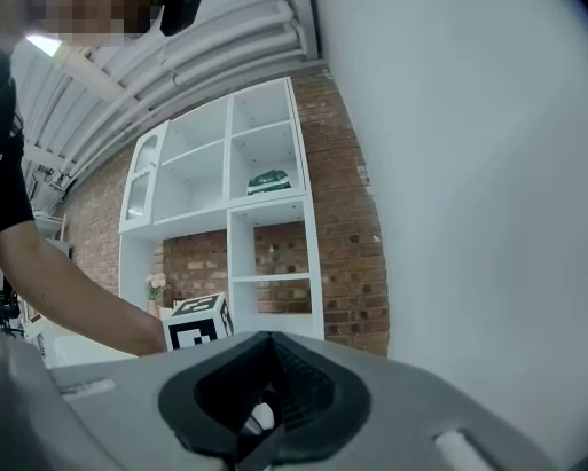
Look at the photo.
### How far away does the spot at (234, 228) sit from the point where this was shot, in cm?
61.6 cm

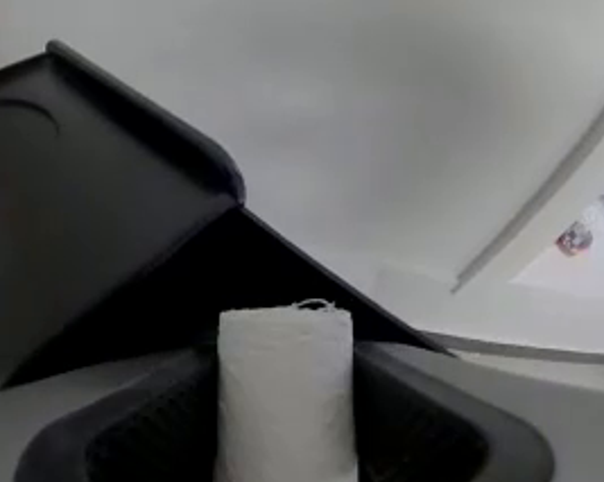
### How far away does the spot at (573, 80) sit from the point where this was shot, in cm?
34.3 cm

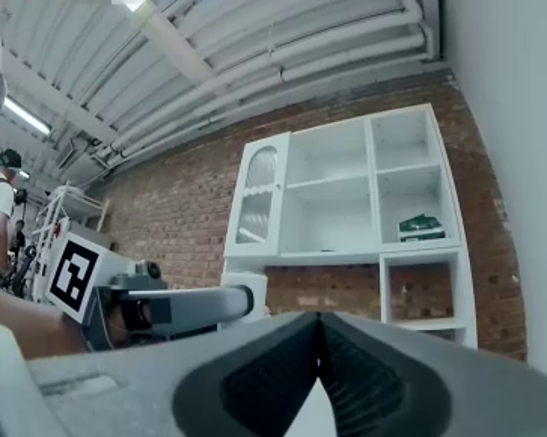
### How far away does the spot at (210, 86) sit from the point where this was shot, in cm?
170.6 cm

